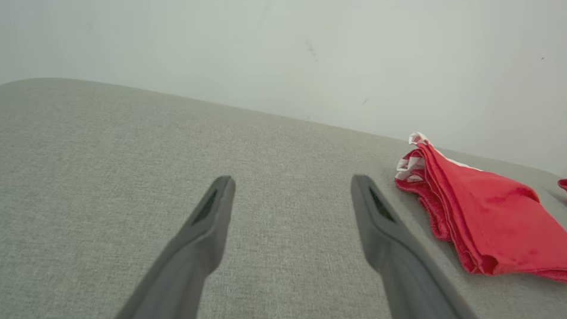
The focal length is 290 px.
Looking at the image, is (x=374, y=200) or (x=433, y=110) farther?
(x=433, y=110)

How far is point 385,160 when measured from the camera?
37.4cm

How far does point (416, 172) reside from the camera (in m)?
0.294

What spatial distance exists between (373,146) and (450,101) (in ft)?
1.312

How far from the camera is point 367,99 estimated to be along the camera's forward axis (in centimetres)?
65.5

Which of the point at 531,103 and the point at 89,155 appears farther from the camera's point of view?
the point at 531,103

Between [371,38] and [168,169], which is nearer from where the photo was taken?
[168,169]

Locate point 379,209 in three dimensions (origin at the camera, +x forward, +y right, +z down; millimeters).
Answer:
(86, 28, 14)

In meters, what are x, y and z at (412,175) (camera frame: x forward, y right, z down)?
(0.303, 0.134, 0.016)

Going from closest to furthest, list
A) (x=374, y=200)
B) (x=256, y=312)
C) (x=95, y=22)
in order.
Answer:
(x=374, y=200) < (x=256, y=312) < (x=95, y=22)

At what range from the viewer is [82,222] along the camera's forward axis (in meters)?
0.200

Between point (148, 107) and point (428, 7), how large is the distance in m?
0.553

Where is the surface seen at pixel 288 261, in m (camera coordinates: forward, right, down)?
(0.211, 0.004, 0.071)

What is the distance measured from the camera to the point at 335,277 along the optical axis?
0.210 m

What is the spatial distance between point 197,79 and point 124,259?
477 millimetres

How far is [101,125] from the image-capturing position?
30.2cm

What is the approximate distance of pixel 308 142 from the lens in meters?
0.365

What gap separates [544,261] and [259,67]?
20.62 inches

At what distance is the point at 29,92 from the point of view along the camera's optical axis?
0.342 m

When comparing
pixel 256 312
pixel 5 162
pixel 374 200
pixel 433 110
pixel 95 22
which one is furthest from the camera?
pixel 433 110

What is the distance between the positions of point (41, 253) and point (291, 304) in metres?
0.157

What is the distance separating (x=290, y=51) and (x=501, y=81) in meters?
0.503

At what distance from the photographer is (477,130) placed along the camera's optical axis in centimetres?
72.7
